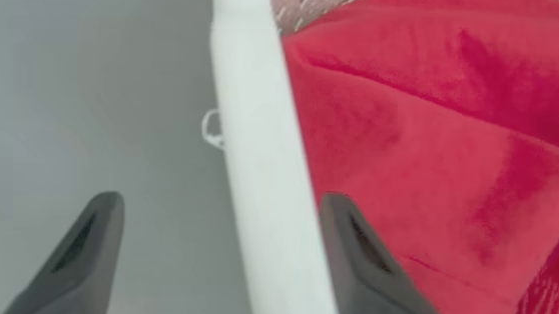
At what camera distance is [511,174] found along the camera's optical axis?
0.132m

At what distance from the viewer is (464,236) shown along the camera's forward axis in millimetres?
126

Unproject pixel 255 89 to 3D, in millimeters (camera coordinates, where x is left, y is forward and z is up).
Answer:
(4, 71, 10)

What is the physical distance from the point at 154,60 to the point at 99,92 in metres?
0.030

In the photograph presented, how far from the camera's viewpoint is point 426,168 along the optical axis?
0.130 metres

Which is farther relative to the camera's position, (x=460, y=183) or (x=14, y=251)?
(x=14, y=251)

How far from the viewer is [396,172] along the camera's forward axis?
129 millimetres

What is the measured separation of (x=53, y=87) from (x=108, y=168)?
4.5cm

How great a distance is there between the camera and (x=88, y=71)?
0.718 feet

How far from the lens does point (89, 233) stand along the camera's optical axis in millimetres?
91

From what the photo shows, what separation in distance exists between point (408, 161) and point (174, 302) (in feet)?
0.444

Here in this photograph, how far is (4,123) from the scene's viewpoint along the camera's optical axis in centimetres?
21.1

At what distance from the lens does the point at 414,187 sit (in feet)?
0.422

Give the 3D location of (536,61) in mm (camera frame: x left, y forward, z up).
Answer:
(-73, 153, 27)

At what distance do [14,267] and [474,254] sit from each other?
7.39 inches

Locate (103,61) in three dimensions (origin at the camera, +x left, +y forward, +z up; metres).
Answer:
(0.081, 0.220, 0.045)

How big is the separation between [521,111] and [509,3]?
3.4cm

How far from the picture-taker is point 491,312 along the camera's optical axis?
12.1 centimetres

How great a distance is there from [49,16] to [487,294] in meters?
0.204
